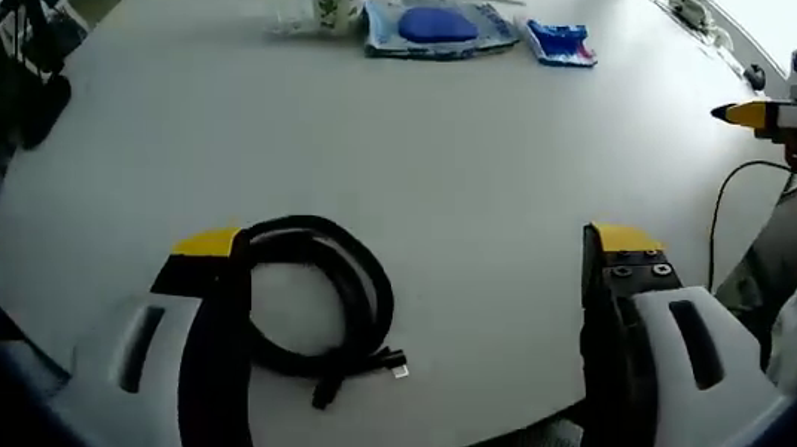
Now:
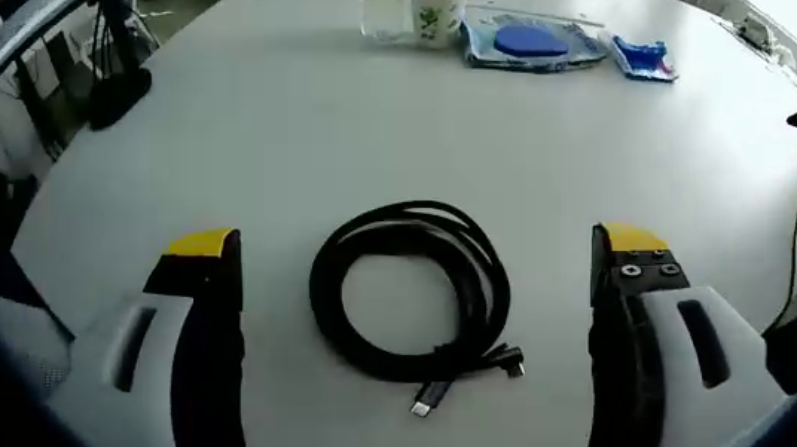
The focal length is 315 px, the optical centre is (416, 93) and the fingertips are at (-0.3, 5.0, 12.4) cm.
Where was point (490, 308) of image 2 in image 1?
[374, 313]
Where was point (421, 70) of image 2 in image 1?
[323, 61]
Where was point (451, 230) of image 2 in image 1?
[336, 238]
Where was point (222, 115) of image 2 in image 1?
[137, 120]
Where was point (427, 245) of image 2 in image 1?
[314, 254]
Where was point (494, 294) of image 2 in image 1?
[378, 300]
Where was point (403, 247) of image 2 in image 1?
[294, 254]
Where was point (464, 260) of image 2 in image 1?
[348, 268]
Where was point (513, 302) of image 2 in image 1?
[398, 306]
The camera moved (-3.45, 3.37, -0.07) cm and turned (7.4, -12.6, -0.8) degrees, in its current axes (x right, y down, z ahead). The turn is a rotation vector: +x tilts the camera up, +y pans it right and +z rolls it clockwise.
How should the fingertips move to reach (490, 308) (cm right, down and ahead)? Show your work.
Match in image 1: (374, 313)
Lens distortion: too large to triangulate
Depth by eye ≈ 13.8 cm
Right of the camera ≈ 4.0 cm
Down from the camera ≈ 11.6 cm
Offset = (right, down, depth) - fingertips = (4.0, 11.6, 13.8) - (-0.3, 5.0, 12.4) = (4.3, 6.6, 1.4) cm
Between the fingers? no
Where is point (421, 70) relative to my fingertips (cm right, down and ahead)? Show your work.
Match in image 1: (323, 61)
Lens distortion: small
Without the rotation = (323, 61) rotated by (-7.4, 12.6, 0.8) degrees = (395, 102)
Shift in y = 102 - 70 = 32 px
Pixels from centre = 102 - 93 = 9 px
Depth = (focal length · move down - pixels from centre · move ahead) / shift = (315 · 3.37 - 9 · (-0.07)) / 32 = (1061.55 - (-0.63)) / 32 = 1062.18 / 32 = 33.2 cm
Right of the camera = (x - centre x) · depth / focal length = (421 - 416) · 33.2 / 315 = 0.5 cm
Down from the camera = (y - centre y) · depth / focal length = (70 - 93) · 33.2 / 315 = -2.4 cm
Offset = (right, down, depth) - fingertips = (0.5, -2.4, 33.2) - (-0.3, 5.0, 12.4) = (0.8, -7.4, 20.8) cm
Between the fingers? no
